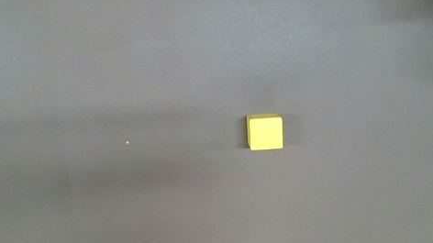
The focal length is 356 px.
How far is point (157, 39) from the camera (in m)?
0.566
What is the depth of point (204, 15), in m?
0.558
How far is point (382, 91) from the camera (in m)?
0.573
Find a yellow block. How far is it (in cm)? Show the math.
Pixel: (264, 132)
Edges: (246, 133), (282, 131)
Apparent span = √((282 − 246)² + (133 − 131)²) = 36 px
True span ≈ 5.6 cm
Depth = focal length × true span / apparent span = 356 × 5.6 / 36 = 55.4 cm
